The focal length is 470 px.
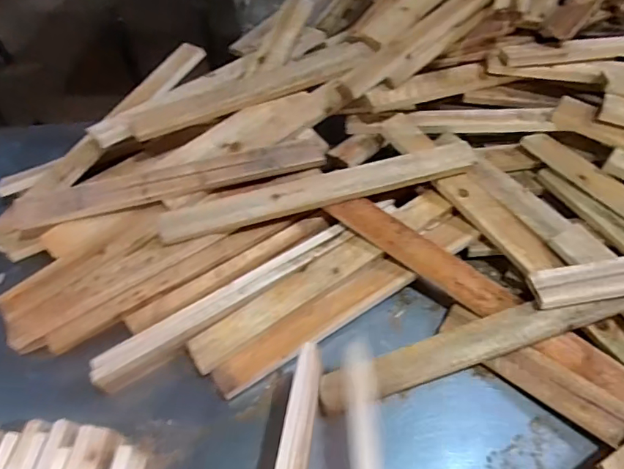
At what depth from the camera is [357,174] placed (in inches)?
29.12

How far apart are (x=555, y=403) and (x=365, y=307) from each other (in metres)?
0.264

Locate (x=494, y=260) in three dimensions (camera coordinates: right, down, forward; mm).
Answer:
(284, 41, 731)

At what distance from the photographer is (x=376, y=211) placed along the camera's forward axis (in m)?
0.711

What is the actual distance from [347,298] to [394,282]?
0.249 ft

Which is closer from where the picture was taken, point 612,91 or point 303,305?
point 303,305

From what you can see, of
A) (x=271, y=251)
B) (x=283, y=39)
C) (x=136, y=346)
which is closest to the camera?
(x=136, y=346)

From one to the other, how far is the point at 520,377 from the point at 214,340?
40.1 cm

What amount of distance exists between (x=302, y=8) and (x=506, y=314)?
67.2cm

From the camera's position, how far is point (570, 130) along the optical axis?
2.594 feet

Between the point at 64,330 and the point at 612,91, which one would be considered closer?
the point at 64,330

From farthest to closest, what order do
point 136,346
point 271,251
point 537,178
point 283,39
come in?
1. point 283,39
2. point 537,178
3. point 271,251
4. point 136,346

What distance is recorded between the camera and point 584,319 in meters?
0.606

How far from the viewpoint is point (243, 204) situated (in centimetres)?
71.3

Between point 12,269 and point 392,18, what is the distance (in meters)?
0.794

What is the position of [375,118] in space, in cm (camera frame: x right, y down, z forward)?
(11.6, -21.2, 85.7)

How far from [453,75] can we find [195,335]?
2.081ft

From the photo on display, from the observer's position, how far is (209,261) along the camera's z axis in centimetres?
70.7

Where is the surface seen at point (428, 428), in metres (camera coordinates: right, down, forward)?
(0.144, 0.240, 0.581)

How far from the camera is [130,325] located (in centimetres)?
65.8

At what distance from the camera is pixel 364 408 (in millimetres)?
496

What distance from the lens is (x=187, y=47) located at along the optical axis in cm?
91.9
